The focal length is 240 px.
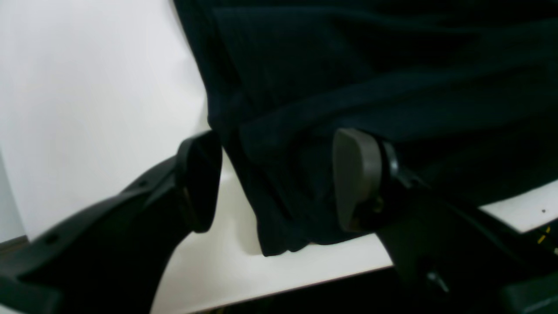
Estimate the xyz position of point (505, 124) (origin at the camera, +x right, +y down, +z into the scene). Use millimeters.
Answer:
(133, -21, 141)

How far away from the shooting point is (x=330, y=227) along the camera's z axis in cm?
17.8

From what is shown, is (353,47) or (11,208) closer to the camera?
(353,47)

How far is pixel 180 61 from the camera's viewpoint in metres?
0.205

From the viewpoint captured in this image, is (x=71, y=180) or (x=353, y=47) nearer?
(x=353, y=47)

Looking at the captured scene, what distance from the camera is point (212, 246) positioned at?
0.732 ft

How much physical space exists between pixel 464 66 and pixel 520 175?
82mm

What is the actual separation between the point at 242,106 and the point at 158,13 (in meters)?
0.125

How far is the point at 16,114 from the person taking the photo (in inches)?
10.53

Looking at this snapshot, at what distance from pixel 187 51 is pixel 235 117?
0.085 meters

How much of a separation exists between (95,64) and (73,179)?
0.417 feet

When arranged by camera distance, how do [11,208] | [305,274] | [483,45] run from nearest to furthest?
[483,45] < [305,274] < [11,208]

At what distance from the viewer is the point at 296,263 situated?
0.668 ft

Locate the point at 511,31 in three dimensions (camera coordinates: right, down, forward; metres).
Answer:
(0.142, -0.080, 0.145)

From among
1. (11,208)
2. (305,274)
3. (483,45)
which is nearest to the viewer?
(483,45)

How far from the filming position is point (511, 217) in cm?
15.4

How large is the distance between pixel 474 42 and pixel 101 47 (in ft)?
1.010

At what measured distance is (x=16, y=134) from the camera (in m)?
0.272

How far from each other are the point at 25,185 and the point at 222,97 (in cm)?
29.2

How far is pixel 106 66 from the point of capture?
22.6 centimetres

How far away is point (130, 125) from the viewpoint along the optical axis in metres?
0.228

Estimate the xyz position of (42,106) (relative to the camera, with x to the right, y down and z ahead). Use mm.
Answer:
(-264, -58, 255)

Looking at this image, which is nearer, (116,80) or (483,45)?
(483,45)
